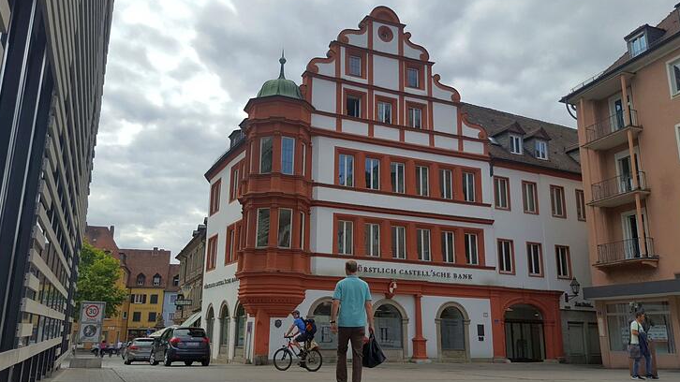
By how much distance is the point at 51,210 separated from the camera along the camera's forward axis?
775cm

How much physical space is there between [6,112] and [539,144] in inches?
1430

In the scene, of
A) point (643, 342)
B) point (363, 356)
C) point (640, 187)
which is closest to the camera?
point (363, 356)

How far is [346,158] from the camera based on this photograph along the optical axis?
29579mm

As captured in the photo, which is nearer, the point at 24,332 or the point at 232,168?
the point at 24,332

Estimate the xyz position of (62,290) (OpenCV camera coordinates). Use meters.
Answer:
(-4.66, 1.67, 10.07)

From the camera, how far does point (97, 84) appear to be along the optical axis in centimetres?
1697

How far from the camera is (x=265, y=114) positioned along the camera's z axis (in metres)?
28.2

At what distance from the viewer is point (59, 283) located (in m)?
9.13

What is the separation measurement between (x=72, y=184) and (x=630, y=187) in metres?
24.1

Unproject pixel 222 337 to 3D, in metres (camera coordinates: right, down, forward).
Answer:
(-6.09, 7.60, 31.05)

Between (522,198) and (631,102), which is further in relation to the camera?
(522,198)

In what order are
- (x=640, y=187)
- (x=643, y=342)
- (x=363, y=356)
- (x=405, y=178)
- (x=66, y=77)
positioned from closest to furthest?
(x=66, y=77) < (x=363, y=356) < (x=643, y=342) < (x=640, y=187) < (x=405, y=178)

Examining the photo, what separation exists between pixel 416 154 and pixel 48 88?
87.3ft

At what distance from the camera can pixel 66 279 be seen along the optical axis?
1311 cm

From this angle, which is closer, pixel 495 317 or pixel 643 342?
pixel 643 342

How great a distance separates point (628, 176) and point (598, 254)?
3812mm

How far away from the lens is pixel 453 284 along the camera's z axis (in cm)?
3034

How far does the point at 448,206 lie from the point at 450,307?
5217 millimetres

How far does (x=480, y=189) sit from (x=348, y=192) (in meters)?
8.00

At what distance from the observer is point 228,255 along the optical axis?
31.7m

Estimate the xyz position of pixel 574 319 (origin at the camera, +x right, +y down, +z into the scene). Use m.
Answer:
(13.20, 7.24, 33.54)

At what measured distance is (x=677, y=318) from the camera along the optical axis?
76.3ft
